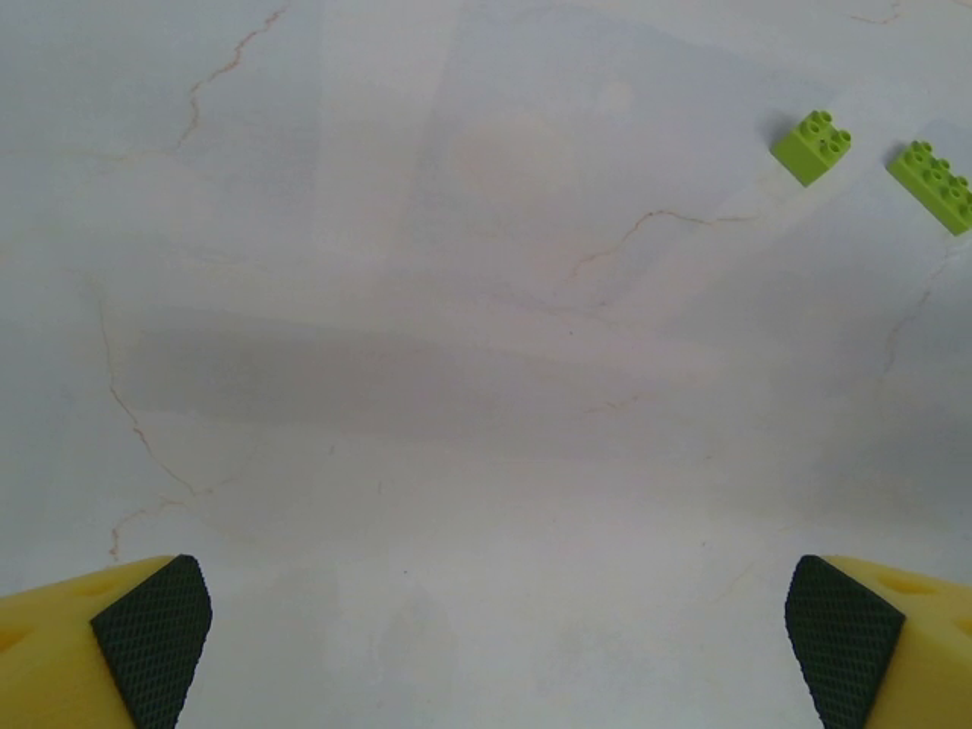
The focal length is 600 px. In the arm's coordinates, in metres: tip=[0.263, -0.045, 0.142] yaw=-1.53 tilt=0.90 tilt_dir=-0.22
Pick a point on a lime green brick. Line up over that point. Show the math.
Lime green brick: pixel (814, 145)
Going straight down, the gripper lands at: (382, 607)
Error right in the image ≈ 0.231 m
Error up in the image ≈ 0.246 m
Image right, in the arm's axes = (cos(yaw), sin(yaw)) = (cos(-1.53), sin(-1.53)) = (0.041, -0.999)
Image up, in the arm's axes = (-sin(yaw), cos(yaw)) = (0.999, 0.041)
Move = error right * image right + error up * image up = 0.231 * (0.041, -0.999) + 0.246 * (0.999, 0.041) = (0.255, -0.221) m
Goal = tip + move = (0.263, -0.045) + (0.255, -0.221) = (0.518, -0.266) m
Length of the move = sqrt(0.255^2 + (-0.221)^2) = 0.337 m
Lined up already (within 0.02 m)? 0.337 >= 0.02, so no
